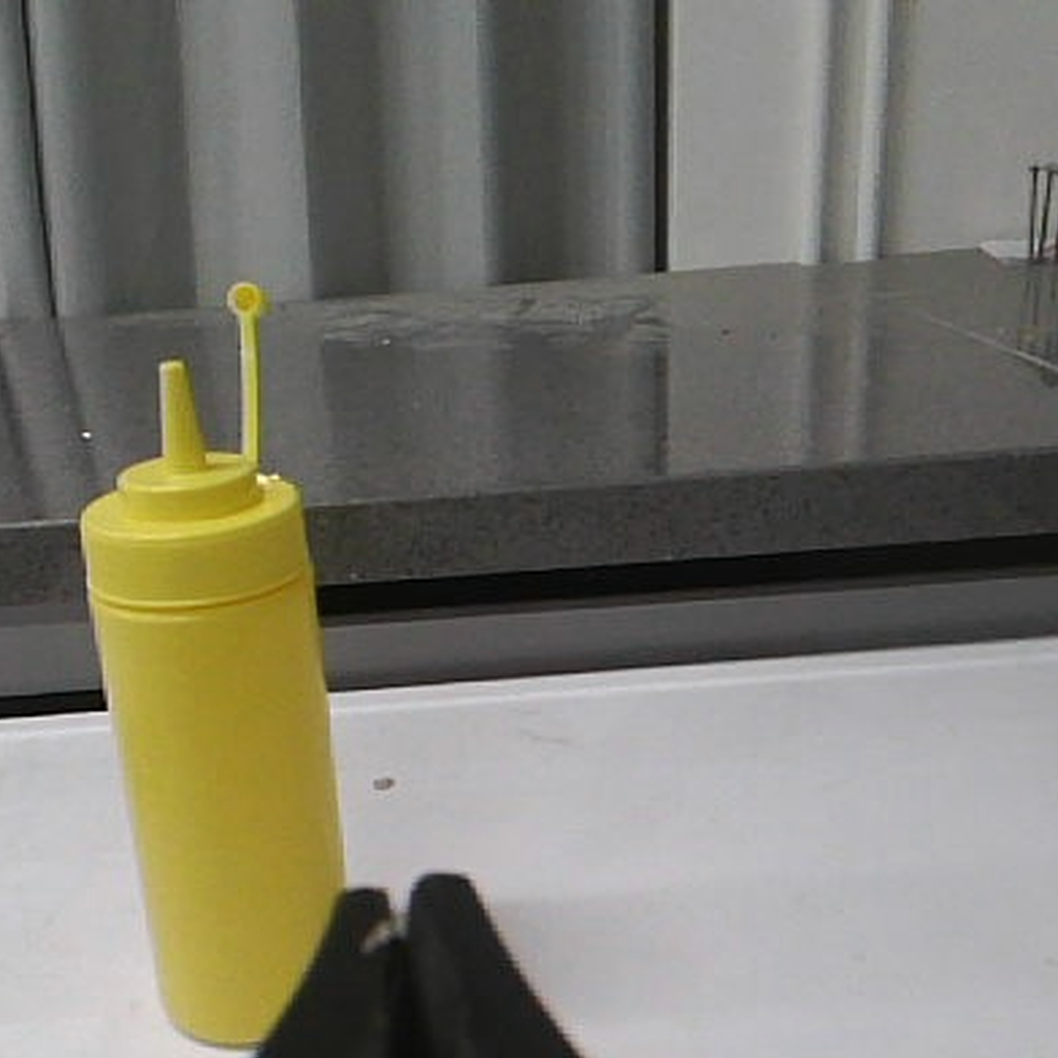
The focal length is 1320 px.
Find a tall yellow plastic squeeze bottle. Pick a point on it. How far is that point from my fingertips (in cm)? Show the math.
Where the fingertips would meet: pixel (429, 980), depth ≈ 11.7 cm
Tall yellow plastic squeeze bottle: pixel (198, 547), depth ≈ 33.2 cm
Forward = object depth - fingertip depth = 33.2 - 11.7 = 21.5 cm
Right of the fingertips ≈ -5.7 cm
Down from the fingertips ≈ -5.0 cm
Straight-line distance = sqrt(forward^2 + right^2 + down^2) = sqrt(21.5^2 + (-5.7)^2 + (-5.0)^2) = 22.8 cm
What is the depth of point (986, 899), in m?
0.421
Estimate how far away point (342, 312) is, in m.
1.049
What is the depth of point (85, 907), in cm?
46.5
